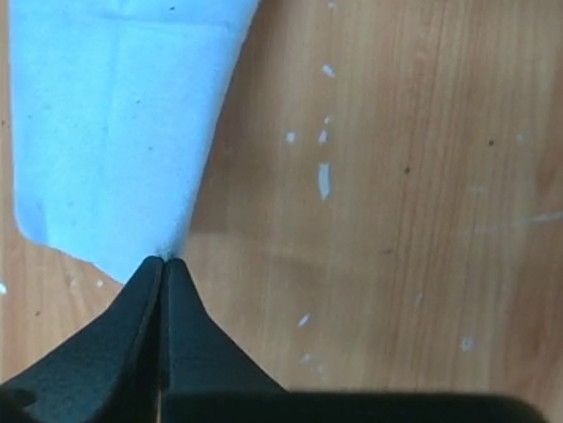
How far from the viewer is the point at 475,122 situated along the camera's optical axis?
0.160 meters

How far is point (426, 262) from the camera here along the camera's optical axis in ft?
0.564

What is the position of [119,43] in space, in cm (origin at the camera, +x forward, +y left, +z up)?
(15.9, 3.9, 4.1)

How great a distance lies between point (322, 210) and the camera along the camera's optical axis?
6.73 inches

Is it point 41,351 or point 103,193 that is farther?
point 41,351

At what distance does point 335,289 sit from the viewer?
17.7 cm

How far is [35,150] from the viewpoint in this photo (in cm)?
17.2

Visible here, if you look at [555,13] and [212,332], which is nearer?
[212,332]

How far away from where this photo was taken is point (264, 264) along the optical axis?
0.177 metres

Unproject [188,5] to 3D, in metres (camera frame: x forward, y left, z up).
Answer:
(0.152, 0.021, 0.047)

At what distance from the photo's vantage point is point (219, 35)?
15.4cm

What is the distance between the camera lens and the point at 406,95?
0.525 ft

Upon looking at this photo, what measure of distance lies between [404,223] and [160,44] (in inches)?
2.86

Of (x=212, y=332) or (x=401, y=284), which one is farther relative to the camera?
(x=401, y=284)

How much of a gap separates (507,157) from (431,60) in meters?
0.028

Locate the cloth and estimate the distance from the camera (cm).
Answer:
(136, 16), 15.6 cm

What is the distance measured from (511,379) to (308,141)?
0.257 feet

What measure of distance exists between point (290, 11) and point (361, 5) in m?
0.016
